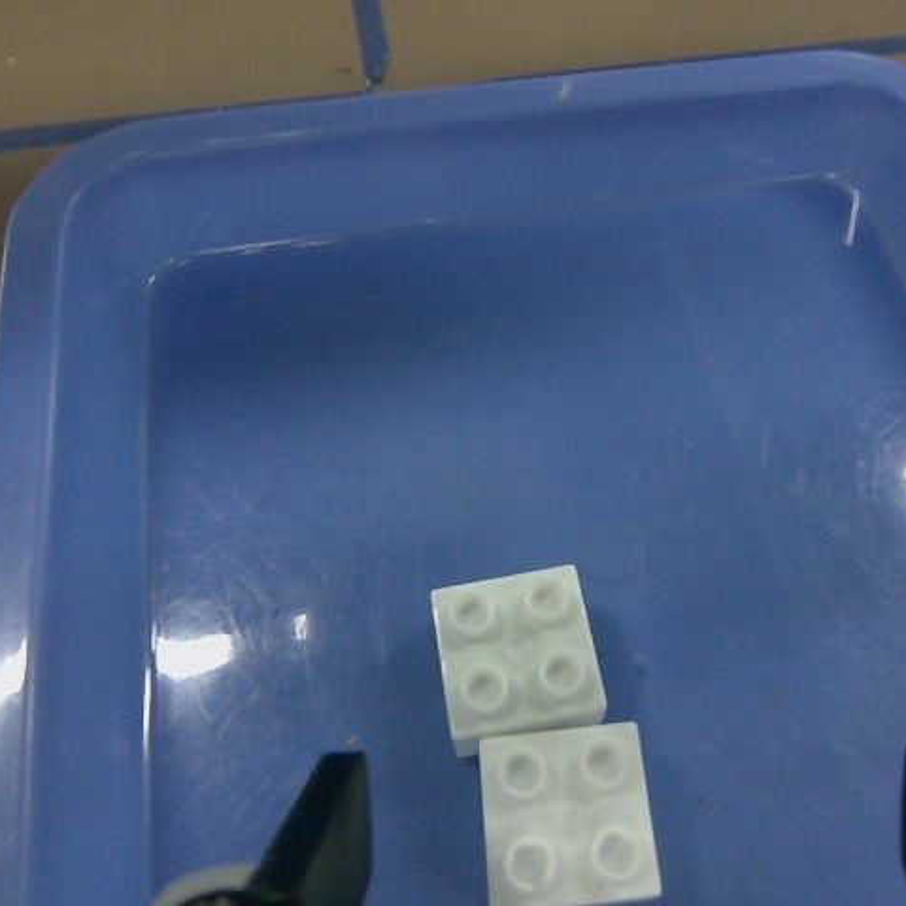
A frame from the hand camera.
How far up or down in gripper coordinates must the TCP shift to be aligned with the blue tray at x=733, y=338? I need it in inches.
3.3 inches up
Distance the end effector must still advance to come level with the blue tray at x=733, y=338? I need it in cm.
9.6 centimetres
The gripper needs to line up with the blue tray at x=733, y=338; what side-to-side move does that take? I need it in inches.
1.4 inches right
